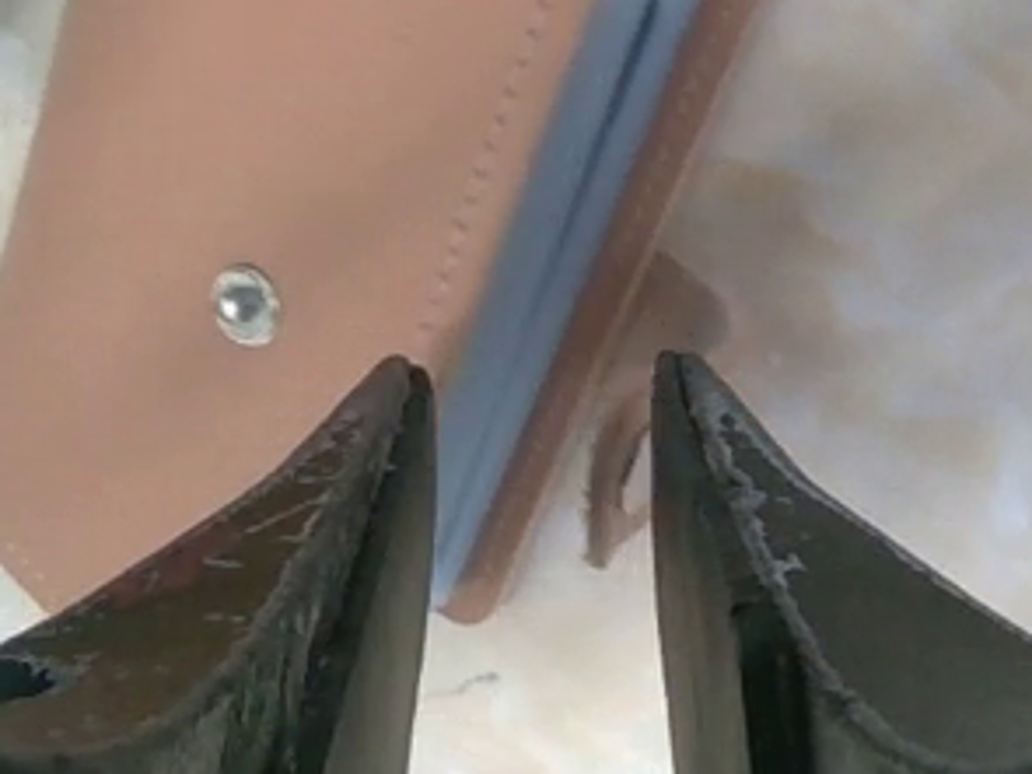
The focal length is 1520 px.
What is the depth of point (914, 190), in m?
0.188
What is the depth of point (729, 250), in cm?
19.5
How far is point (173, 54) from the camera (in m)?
0.168
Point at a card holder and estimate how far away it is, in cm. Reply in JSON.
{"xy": [400, 26], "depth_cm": 15.2}
